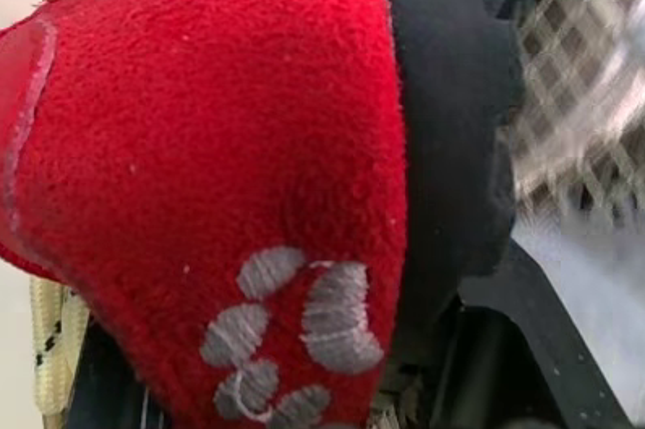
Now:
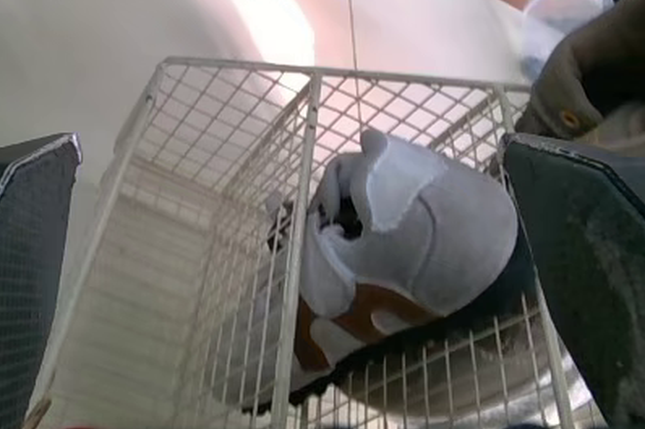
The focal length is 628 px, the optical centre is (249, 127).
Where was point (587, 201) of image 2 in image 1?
on the gripper
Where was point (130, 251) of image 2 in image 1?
hidden
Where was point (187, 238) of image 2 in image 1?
hidden
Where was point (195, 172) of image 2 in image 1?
hidden
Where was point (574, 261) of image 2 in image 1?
on the gripper
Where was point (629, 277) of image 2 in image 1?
on the gripper
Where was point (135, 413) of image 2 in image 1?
hidden
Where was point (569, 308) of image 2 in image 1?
on the gripper
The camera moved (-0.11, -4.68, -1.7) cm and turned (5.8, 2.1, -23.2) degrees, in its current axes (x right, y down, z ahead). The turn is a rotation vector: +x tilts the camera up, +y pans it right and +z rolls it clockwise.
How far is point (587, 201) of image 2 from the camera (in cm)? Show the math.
In image 1: it moves with the camera, so can't triangulate
Estimated depth ≈ 7.6 cm
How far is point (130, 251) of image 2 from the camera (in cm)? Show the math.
In image 1: hidden, so can't triangulate
Estimated depth ≈ 35.0 cm
